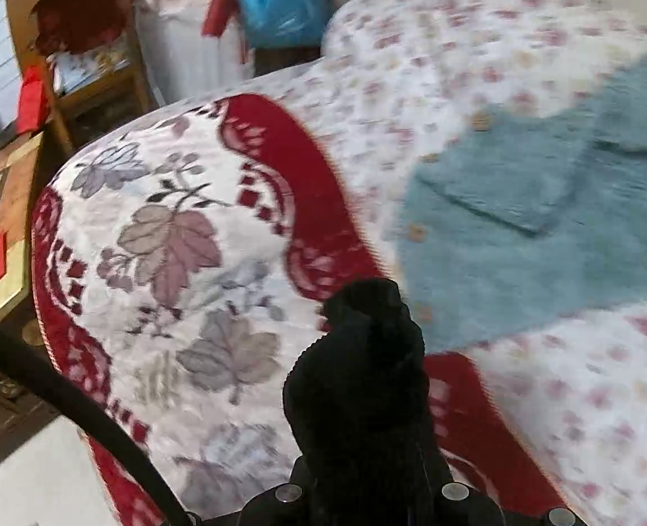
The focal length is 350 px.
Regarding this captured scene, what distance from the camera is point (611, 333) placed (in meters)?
0.304

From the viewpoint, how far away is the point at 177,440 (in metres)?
0.330

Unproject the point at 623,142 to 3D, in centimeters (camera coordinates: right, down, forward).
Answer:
(31.1, -15.6, 25.8)

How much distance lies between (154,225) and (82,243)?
112 mm

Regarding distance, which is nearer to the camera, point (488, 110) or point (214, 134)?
point (488, 110)

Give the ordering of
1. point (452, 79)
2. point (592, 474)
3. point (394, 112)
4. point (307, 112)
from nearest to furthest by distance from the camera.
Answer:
point (592, 474)
point (452, 79)
point (394, 112)
point (307, 112)

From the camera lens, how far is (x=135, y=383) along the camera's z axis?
0.377 meters

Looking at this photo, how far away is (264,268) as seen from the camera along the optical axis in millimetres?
492

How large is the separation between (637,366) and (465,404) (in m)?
0.237

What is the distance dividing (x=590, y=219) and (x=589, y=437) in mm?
276

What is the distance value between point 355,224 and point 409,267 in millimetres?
112

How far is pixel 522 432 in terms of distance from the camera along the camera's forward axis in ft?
1.225

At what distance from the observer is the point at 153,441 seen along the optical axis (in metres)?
0.327

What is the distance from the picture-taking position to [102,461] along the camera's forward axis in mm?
319

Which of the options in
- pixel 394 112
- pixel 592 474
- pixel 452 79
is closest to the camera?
pixel 592 474

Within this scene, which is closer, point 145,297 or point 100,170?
point 145,297

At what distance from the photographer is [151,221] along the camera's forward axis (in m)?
0.431

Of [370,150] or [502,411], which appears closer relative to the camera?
[502,411]

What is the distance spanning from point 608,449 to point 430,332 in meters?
0.304

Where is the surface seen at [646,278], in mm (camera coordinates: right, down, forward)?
(359, -7, 268)

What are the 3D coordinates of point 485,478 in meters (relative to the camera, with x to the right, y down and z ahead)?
(0.193, 0.252, 0.325)

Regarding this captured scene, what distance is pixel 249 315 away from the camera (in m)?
0.457

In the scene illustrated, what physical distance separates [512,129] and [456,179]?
0.336 ft
